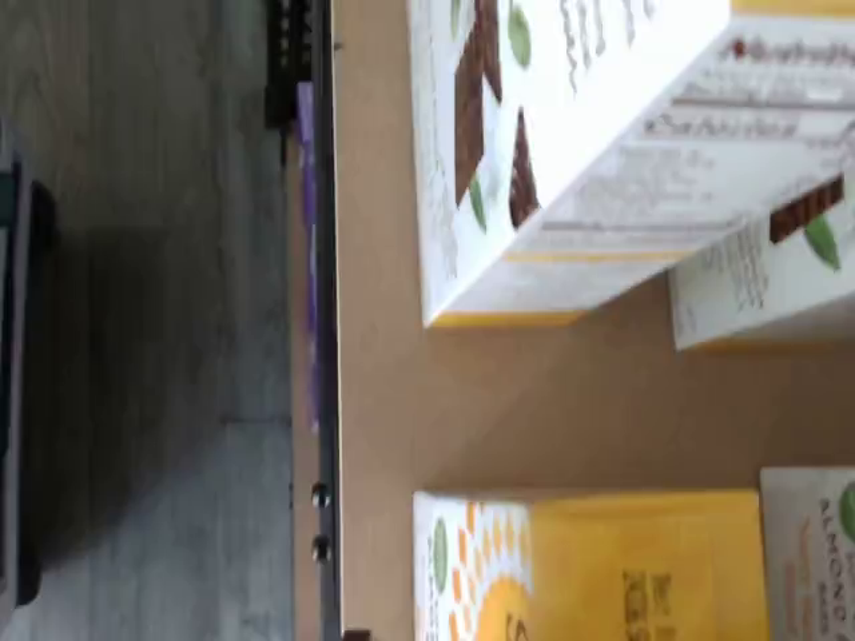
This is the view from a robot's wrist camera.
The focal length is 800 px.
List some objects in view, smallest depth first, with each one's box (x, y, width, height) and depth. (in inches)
- white cardboard box: [409, 0, 446, 326]; 5.5 in
- yellow cardboard box: [414, 491, 354, 150]; 5.5 in
- white cardboard box: [669, 174, 186, 176]; 9.1 in
- white cardboard box: [760, 469, 95, 172]; 10.4 in

